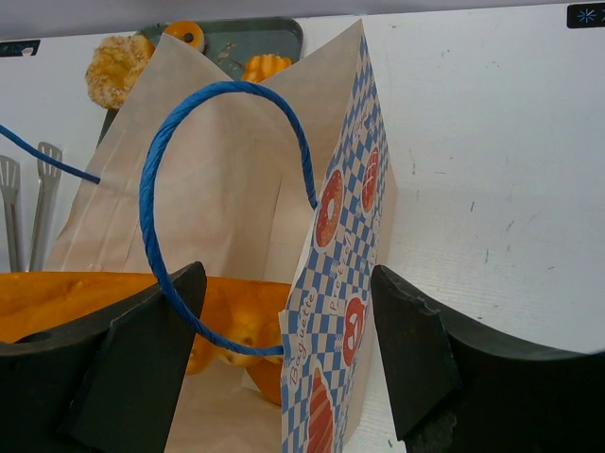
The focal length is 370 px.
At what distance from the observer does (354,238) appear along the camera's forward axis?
0.249m

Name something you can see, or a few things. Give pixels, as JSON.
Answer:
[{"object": "blue handle", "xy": [146, 190]}]

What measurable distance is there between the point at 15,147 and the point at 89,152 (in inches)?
6.66

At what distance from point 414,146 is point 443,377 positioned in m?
0.424

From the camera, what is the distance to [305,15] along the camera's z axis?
549 millimetres

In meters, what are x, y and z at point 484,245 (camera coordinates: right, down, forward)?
(0.204, 0.016, 0.414)

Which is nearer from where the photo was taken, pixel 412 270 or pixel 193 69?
pixel 193 69

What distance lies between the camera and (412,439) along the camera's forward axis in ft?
0.314

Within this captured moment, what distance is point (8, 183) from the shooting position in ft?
2.081

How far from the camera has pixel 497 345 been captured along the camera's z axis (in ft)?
0.231

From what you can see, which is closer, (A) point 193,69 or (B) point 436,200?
(A) point 193,69

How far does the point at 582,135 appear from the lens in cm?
41.3

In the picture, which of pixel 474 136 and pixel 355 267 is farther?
pixel 474 136

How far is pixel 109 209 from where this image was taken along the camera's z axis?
0.783ft

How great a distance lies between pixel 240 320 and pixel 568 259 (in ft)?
1.161

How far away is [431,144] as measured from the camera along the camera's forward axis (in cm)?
45.6

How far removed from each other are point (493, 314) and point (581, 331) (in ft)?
0.270

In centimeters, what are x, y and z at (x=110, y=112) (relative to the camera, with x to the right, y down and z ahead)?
(-31.0, -19.3, 59.1)
